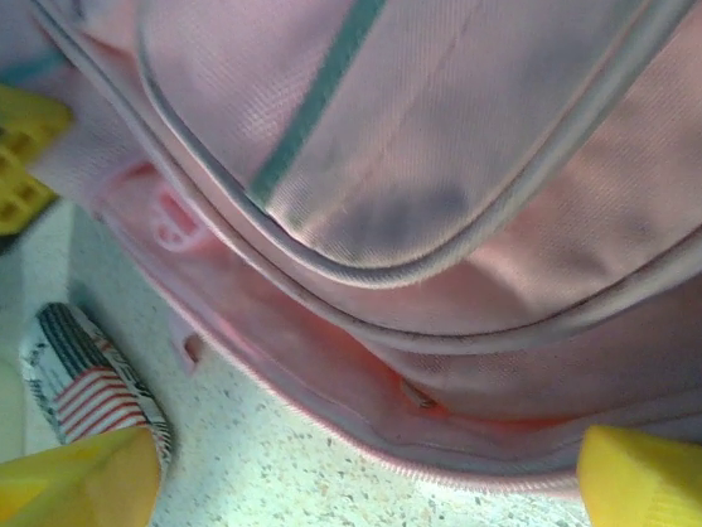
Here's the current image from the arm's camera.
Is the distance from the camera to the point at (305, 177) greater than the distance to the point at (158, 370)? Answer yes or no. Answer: no
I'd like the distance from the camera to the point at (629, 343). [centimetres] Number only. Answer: 10.6
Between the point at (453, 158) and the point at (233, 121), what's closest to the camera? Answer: point at (453, 158)
